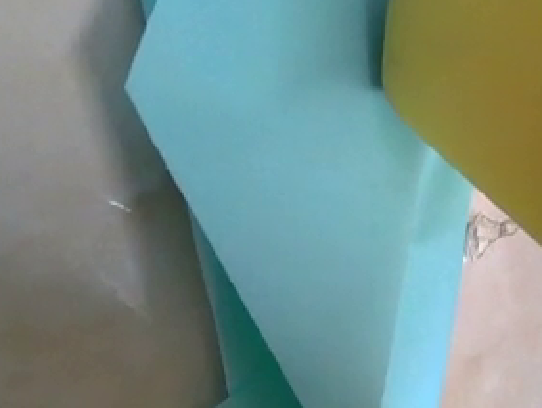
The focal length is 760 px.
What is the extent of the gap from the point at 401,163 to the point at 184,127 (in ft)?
0.10

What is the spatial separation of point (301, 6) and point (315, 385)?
0.04m

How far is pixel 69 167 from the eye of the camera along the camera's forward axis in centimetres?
6.7

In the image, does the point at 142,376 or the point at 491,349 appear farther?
the point at 491,349

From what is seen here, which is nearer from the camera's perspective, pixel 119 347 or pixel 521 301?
pixel 119 347

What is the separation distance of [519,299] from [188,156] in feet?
0.23

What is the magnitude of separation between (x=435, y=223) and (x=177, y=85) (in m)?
0.04

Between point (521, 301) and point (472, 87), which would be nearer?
point (472, 87)

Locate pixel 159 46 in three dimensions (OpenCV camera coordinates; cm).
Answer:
(-1.0, -1.4, 6.9)

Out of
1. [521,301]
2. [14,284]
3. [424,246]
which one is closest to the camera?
[14,284]

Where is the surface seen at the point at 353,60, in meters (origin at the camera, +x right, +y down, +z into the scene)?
(0.009, -0.016, 0.082)

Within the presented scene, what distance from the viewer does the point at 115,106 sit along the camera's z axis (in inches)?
2.72

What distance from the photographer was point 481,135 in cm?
7.1

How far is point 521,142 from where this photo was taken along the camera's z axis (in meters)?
0.07

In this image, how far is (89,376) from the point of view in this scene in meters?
0.07

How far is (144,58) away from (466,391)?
73 mm

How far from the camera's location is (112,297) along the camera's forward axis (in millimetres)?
72

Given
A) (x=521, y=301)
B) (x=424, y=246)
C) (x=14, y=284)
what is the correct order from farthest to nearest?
(x=521, y=301) → (x=424, y=246) → (x=14, y=284)

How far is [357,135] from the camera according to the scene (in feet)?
0.27

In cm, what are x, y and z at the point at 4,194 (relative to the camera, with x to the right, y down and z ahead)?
(-2.2, -0.1, 6.4)

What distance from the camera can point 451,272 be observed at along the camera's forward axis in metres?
0.10

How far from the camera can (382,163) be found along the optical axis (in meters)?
0.09
